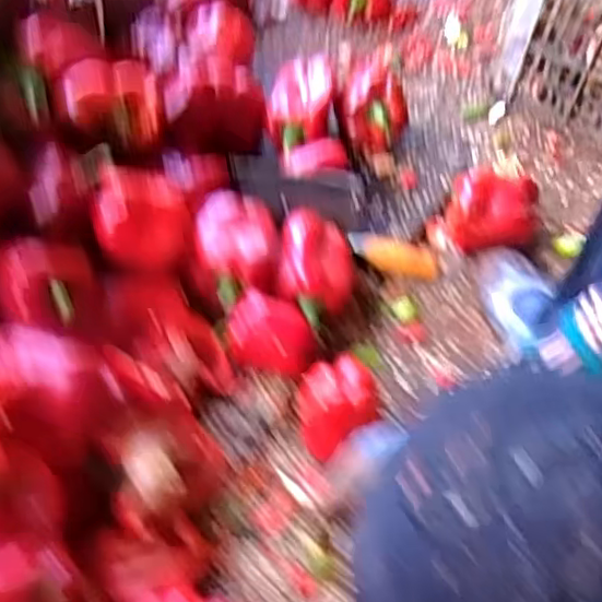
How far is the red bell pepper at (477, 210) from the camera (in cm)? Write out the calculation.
Endpoints: (427, 230), (540, 230)
Real size ≈ 13.3 cm
Size in pixels = 540 - 427 = 113 px
Focal length ≈ 700 px
Depth = focal length · real size / size in pixels = 700 · 13.3 / 113 = 82.4 cm
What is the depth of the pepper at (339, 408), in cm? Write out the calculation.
Endpoints: (300, 437), (374, 375)
Real size ≈ 9.6 cm
Size in pixels = √((374 - 300)² + (437 - 375)²) = 97 px
Depth = focal length · real size / size in pixels = 700 · 9.6 / 97 = 69.3 cm
